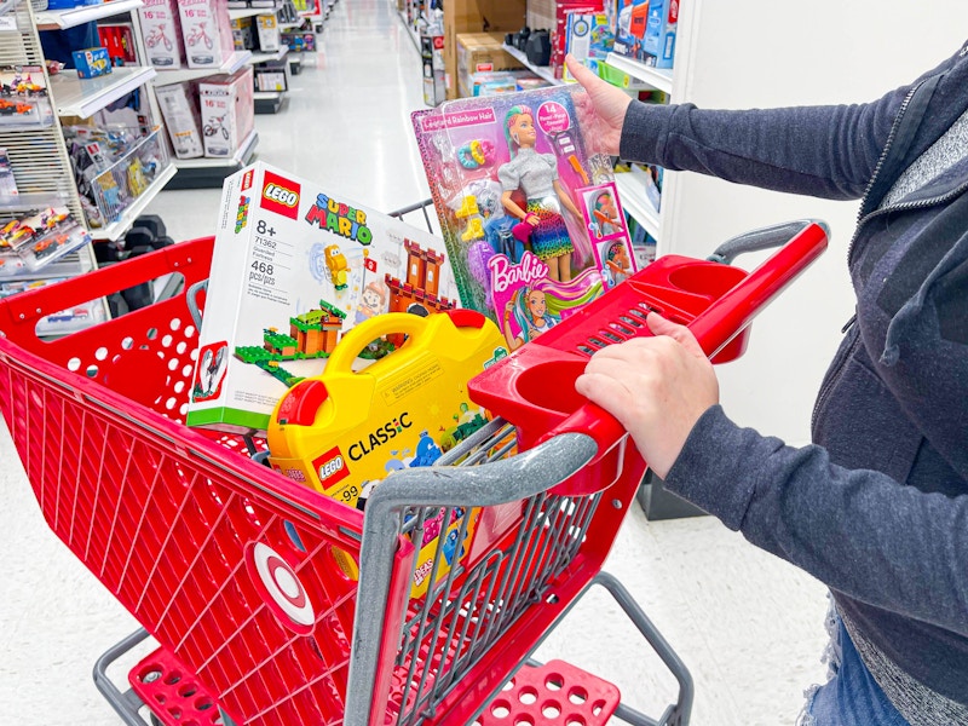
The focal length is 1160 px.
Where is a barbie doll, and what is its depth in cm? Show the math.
Pixel: (536, 195)
Edges: (512, 107), (562, 281)
Size in the image = sqrt((562 - 512)^2 + (281 - 107)^2) = 181 px
Real size: about 21.1 cm
Depth = focal length * real size / size in the image = 1160 * 21.1 / 181 = 135.2 cm
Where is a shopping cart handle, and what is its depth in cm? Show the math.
Pixel: (710, 343)
Edges: (555, 490), (824, 226)
Size in the image = sqrt((824 - 555)^2 + (490 - 226)^2) = 377 px
Real size: about 34.4 cm
Depth = focal length * real size / size in the image = 1160 * 34.4 / 377 = 105.8 cm
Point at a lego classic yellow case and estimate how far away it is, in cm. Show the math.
Pixel: (387, 412)
Edges: (312, 487), (482, 315)
Size in the image = sqrt((482 - 312)^2 + (487 - 315)^2) = 242 px
Real size: about 24.7 cm
Depth = focal length * real size / size in the image = 1160 * 24.7 / 242 = 118.4 cm
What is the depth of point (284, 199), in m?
1.257
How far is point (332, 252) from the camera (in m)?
1.288
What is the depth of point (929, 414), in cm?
96.3
